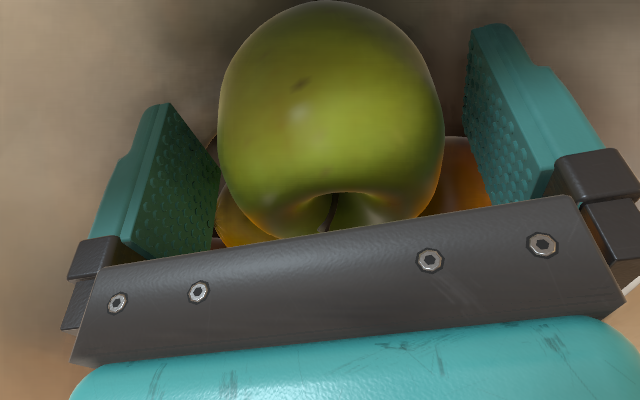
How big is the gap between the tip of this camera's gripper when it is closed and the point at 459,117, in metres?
0.07

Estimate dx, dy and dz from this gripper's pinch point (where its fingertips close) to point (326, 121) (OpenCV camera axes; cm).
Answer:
(0.0, 1.2, -4.0)

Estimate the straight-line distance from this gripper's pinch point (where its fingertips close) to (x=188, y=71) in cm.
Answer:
5.2

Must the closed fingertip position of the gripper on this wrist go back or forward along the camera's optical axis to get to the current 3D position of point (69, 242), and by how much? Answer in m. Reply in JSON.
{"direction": "forward", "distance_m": 0.035}

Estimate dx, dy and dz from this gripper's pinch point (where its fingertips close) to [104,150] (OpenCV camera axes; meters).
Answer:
(-0.087, 0.011, 0.018)

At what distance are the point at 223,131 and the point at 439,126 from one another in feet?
0.20

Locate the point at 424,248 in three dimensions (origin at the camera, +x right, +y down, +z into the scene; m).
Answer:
(0.018, 0.008, 0.064)

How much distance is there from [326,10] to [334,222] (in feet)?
0.21

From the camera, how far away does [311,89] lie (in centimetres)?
8.8

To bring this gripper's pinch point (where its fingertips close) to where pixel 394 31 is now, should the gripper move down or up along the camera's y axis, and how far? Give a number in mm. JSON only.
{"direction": "up", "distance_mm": 18}

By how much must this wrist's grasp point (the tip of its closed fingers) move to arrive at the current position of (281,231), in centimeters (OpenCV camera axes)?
(-1.4, 4.1, -1.0)

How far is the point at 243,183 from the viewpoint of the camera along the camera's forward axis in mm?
100

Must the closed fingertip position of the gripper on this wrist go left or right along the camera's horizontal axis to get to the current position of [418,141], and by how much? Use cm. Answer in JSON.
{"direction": "right", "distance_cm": 2.4}

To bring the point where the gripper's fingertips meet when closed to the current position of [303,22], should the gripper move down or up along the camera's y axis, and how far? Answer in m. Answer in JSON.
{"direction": "up", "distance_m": 0.017}

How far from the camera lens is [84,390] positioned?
0.211 ft

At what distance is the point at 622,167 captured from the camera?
0.225 feet

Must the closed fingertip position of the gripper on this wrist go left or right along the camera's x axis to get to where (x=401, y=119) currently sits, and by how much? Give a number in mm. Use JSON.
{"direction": "right", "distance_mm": 19}

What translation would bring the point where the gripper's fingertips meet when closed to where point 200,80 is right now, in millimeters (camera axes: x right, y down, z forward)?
(-47, -15, 13)

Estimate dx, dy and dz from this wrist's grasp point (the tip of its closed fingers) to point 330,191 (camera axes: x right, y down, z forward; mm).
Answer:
(2, 28, -31)

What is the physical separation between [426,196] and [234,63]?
2.72 inches
